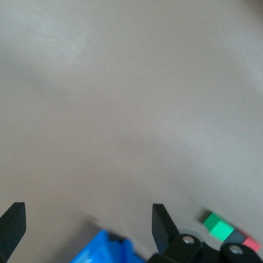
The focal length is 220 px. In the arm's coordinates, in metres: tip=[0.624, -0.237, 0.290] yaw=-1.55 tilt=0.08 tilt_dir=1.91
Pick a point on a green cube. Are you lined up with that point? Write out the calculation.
Green cube: pixel (217, 226)
Where the gripper would land: (109, 149)
Gap right in the image ≈ 0.220 m
Gap up in the image ≈ -0.157 m
Image right, in the arm's axes = (cos(yaw), sin(yaw)) = (cos(-1.55), sin(-1.55)) = (0.021, -1.000)
Image up, in the arm's axes = (-sin(yaw), cos(yaw)) = (1.000, 0.021)
Move = gap right × image right + gap up × image up = 0.220 × (0.021, -1.000) + (-0.157) × (1.000, 0.021) = (-0.152, -0.223) m
Goal = tip + move = (0.624, -0.237) + (-0.152, -0.223) = (0.472, -0.460) m
Distance to move = √((-0.152)² + (-0.223)²) = 0.270 m
Lined up (within 0.02 m)? 0.270 ≥ 0.02, so no
